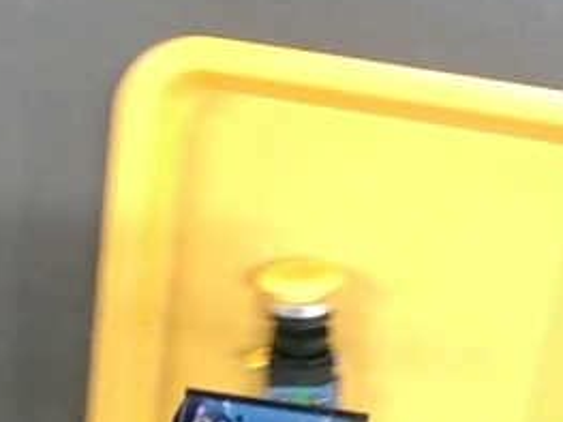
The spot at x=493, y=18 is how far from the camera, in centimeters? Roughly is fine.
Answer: ~38 cm
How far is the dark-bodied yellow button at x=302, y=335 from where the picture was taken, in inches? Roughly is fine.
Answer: ~15 in
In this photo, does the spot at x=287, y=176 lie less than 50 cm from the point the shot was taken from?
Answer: yes
